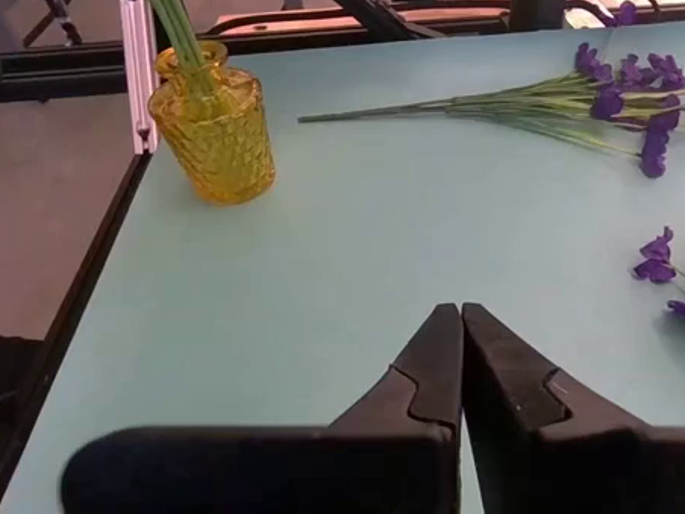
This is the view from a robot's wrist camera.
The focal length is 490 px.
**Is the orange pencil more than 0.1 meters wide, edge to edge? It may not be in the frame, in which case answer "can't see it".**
can't see it

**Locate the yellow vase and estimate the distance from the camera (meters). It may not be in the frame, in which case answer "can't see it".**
(x=211, y=128), 0.315 meters

